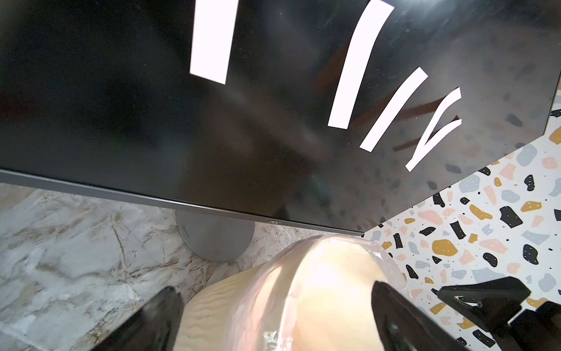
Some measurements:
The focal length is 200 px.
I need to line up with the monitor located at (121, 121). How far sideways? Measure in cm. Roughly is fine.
left by 11 cm

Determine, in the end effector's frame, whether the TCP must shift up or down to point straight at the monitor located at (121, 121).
up

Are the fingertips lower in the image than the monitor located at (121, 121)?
yes

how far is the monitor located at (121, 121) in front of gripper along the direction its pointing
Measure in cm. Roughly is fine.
8 cm

